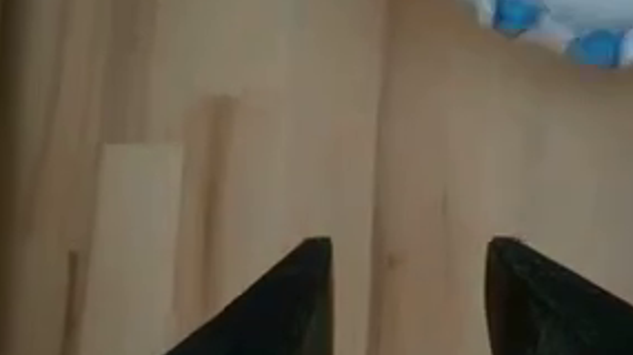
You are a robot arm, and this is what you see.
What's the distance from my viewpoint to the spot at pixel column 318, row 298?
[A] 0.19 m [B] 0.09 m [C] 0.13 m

[B]

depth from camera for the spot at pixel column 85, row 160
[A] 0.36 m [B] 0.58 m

[A]

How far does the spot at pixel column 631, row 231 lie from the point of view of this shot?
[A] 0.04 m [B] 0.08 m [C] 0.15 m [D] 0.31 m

[D]

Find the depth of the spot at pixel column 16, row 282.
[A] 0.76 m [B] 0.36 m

[B]

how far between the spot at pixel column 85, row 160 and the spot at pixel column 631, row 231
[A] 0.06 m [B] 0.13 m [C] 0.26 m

[C]

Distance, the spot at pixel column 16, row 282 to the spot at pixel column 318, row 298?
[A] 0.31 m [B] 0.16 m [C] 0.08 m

[A]

